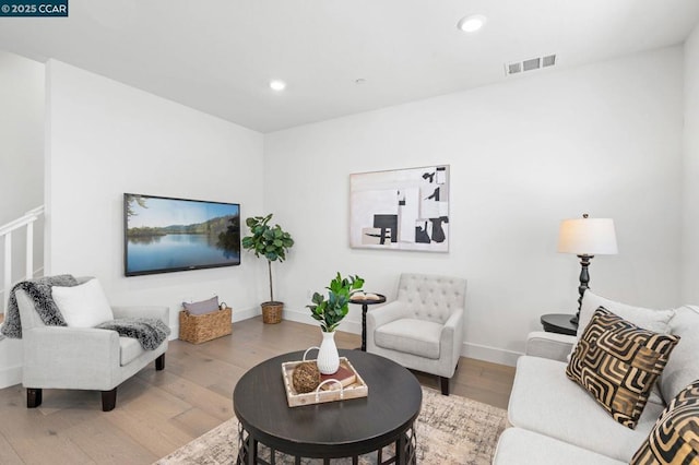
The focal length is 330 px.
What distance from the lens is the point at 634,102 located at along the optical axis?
2.72m

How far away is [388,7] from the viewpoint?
218 centimetres

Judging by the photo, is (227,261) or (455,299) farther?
(227,261)

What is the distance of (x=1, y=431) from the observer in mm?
2086

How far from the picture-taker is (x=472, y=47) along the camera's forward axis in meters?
2.63

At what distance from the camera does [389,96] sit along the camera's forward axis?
11.9 feet

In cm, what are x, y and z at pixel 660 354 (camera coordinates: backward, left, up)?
(-142, -134, -53)

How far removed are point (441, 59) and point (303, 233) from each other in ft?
9.17

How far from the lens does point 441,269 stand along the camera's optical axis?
360cm

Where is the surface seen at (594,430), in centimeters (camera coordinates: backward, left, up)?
(-139, -104, -84)

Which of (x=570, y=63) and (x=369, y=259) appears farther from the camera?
(x=369, y=259)

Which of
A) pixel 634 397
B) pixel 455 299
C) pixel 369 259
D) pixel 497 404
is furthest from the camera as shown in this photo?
pixel 369 259

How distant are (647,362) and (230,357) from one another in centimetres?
325

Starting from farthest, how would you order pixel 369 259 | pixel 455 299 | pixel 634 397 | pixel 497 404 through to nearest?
pixel 369 259, pixel 455 299, pixel 497 404, pixel 634 397

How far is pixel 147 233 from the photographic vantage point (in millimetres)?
3551

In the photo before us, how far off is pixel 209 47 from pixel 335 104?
60.6 inches

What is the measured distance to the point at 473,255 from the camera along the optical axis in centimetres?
342

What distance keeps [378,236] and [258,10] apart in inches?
99.8

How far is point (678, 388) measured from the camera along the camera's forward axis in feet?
4.60

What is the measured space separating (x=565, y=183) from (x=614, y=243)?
32.2 inches

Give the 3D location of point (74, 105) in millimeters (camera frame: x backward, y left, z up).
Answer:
(-3053, 2549, 1181)

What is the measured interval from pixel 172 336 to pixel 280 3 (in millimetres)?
3601

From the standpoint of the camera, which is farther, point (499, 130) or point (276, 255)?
point (276, 255)
